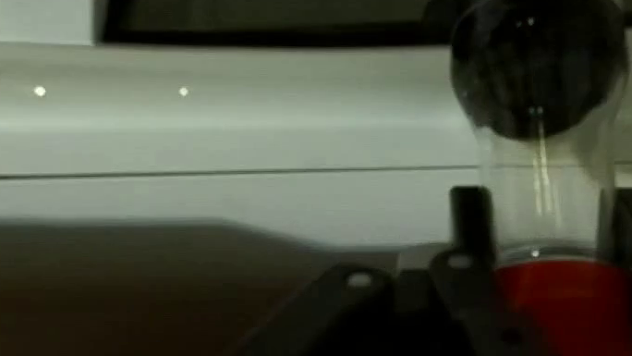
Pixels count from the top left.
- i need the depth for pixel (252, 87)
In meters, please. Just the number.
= 0.194
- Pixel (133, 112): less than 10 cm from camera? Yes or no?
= no
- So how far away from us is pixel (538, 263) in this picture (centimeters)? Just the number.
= 13.8
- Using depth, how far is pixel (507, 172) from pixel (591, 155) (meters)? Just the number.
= 0.020
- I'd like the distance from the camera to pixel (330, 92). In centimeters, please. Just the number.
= 19.2
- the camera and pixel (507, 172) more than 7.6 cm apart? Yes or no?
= yes
